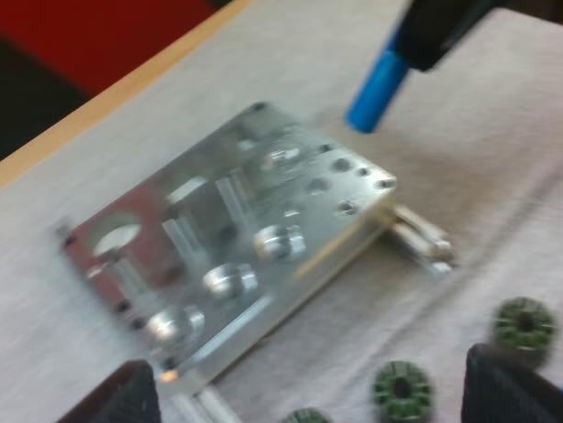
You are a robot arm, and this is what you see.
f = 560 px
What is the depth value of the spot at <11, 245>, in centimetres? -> 56.6 cm
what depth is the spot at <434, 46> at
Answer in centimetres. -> 23.2 cm
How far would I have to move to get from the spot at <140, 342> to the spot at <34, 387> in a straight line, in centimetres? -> 12.5 cm
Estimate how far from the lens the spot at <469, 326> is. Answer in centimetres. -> 41.5 cm
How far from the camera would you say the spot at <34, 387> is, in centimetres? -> 45.7 cm
